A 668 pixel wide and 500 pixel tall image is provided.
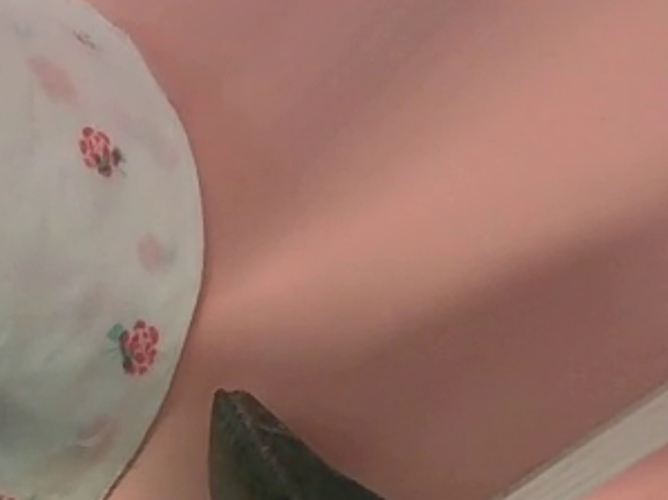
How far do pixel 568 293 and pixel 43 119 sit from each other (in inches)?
3.16

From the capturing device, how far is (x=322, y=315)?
152 millimetres

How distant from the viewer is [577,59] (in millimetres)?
141

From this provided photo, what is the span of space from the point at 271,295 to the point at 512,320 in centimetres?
4.2

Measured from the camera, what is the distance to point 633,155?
0.433 feet

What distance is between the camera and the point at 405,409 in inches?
5.43

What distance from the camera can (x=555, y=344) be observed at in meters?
0.129

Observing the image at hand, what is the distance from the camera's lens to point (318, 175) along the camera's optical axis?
16.2 centimetres

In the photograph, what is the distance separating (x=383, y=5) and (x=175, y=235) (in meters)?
0.051

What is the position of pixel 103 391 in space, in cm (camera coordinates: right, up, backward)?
(-3.8, -2.4, -15.8)

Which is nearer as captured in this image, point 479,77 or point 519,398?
point 519,398

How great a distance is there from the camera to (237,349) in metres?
0.160

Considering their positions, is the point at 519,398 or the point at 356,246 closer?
the point at 519,398

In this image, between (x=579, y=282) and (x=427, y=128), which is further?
(x=427, y=128)

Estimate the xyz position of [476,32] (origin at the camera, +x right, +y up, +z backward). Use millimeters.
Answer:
(20, 32, -153)

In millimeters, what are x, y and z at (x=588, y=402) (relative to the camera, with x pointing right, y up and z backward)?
(30, -18, -124)

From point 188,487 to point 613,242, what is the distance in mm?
74

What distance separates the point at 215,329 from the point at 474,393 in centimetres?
4.9

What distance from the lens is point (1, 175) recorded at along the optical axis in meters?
0.139

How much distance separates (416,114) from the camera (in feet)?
0.505

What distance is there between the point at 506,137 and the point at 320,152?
3.2 cm
